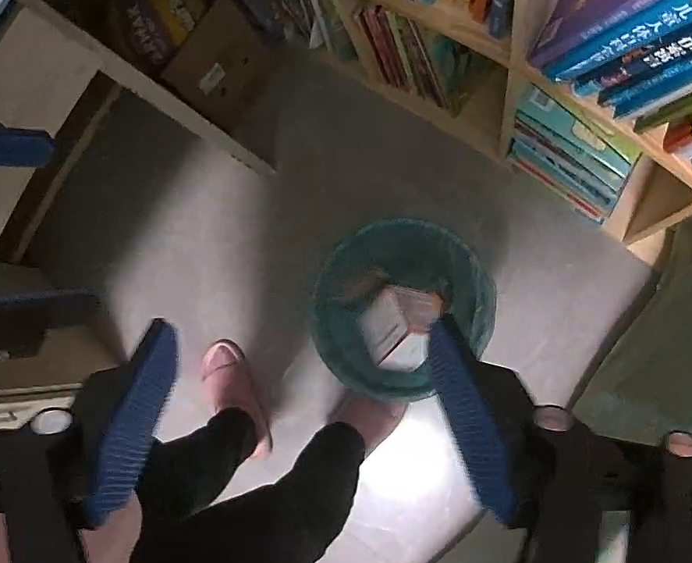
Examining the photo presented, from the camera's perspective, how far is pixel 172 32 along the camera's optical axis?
65.9cm

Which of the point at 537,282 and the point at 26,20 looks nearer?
the point at 26,20

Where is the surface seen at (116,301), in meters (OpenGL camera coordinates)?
(-0.518, -0.059, -1.004)

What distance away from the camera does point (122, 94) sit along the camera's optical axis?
1029 mm

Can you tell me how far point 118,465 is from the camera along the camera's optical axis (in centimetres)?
7.8

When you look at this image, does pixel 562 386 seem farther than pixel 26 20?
Yes

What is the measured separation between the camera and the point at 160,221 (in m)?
0.987

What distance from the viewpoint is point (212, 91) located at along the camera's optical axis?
0.816 metres

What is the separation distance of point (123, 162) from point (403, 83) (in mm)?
670

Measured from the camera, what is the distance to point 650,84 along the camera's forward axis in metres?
0.358

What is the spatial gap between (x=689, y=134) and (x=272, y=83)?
81.3 cm

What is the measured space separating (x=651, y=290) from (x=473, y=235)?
14.17 inches

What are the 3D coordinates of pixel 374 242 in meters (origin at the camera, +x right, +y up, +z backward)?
(0.040, 0.053, -0.655)

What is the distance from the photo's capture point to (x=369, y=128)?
899 millimetres

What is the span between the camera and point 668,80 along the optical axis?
1.097ft

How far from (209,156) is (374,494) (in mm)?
769

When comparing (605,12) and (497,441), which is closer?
(497,441)

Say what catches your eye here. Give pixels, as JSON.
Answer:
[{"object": "pale carton", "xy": [392, 331]}]
